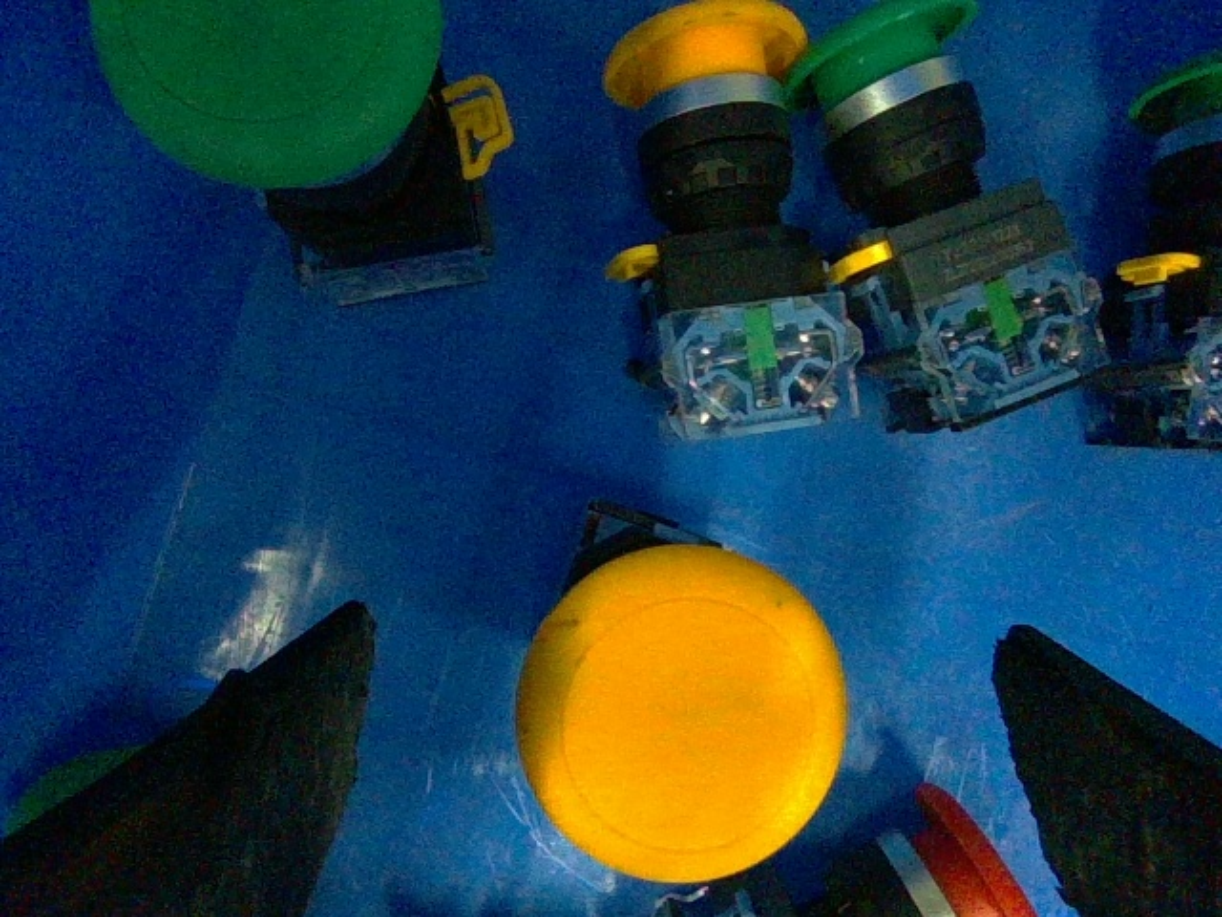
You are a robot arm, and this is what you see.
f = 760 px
How wide does the yellow button @ x=682, y=713 measure? 1.4in
The red button @ x=934, y=862 and the yellow button @ x=682, y=713: which is further from the camera? The red button
